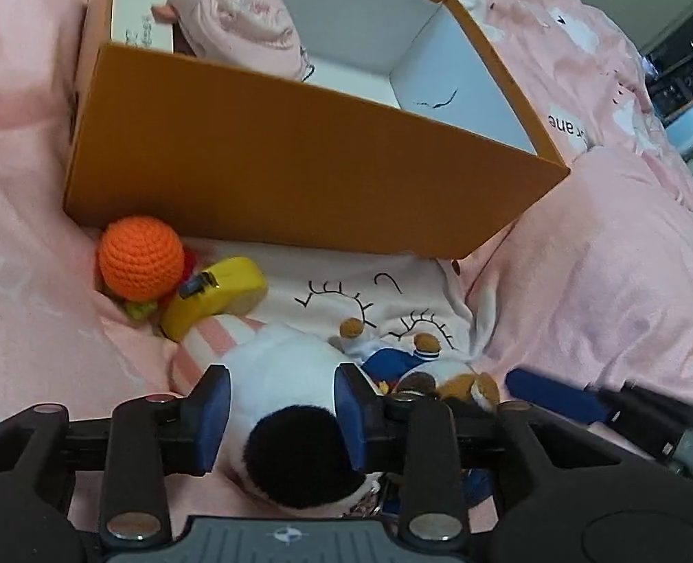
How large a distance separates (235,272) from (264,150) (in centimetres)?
5.6

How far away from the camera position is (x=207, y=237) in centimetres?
25.4

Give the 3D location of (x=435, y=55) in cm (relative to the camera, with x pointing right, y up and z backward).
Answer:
(7.5, 18.0, -37.7)

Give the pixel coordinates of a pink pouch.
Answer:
(232, 20)

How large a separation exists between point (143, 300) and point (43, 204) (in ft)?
0.21

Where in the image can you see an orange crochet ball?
(141, 258)

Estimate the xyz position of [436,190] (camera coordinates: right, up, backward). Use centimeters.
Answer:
(5.0, 4.9, -27.2)

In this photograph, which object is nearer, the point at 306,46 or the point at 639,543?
the point at 639,543

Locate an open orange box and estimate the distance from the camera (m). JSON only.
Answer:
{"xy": [299, 154], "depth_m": 0.219}

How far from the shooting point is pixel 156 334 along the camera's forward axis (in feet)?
0.71

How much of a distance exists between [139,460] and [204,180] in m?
0.16

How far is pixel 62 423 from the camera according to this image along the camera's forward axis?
0.08m

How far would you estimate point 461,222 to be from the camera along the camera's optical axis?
308mm

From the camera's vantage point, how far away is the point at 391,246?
30.9 centimetres

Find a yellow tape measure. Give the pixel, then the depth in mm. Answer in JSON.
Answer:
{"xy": [215, 293], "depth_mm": 213}

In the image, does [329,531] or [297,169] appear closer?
[329,531]

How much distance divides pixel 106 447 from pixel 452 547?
0.07 meters

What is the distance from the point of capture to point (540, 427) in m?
0.09

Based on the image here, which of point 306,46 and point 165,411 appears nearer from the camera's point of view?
point 165,411

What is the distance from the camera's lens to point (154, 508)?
2.54 inches

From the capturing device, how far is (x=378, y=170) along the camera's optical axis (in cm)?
24.4
